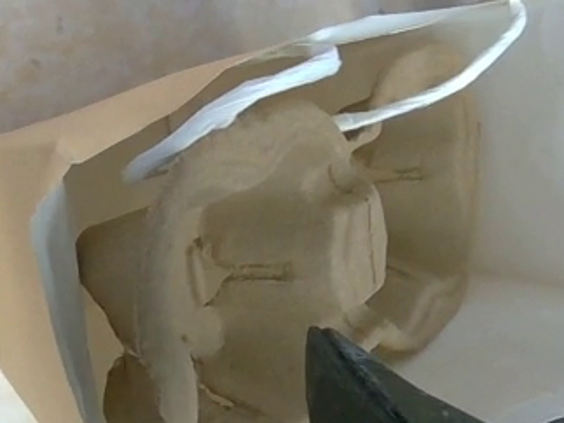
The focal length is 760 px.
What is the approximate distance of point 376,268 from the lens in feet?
0.800

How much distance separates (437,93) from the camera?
0.228m

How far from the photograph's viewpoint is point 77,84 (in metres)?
0.424

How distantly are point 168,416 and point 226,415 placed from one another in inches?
1.49

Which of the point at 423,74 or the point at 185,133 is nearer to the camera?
the point at 185,133

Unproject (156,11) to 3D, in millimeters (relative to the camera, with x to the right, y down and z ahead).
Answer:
(-75, -119, 448)

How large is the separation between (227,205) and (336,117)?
1.61 inches

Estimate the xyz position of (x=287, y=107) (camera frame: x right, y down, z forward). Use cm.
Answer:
(0.1, -2.6, 19.3)

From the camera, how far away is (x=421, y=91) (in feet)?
0.762

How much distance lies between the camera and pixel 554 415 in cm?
24.3

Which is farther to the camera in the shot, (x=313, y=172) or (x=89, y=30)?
(x=89, y=30)

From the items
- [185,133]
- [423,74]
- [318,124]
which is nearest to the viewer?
[185,133]

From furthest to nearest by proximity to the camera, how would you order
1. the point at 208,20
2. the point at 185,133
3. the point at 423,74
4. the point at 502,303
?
the point at 208,20 > the point at 502,303 > the point at 423,74 > the point at 185,133

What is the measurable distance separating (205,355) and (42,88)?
9.65 inches

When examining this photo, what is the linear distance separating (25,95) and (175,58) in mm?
95

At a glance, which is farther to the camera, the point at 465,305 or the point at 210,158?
the point at 465,305

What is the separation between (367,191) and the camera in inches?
9.30

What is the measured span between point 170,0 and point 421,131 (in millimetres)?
206

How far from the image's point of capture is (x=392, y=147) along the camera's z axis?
1.044 feet

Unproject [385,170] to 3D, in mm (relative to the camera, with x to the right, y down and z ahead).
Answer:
(40, -16, 321)

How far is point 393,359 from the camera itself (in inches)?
10.89

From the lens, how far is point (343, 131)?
8.82 inches
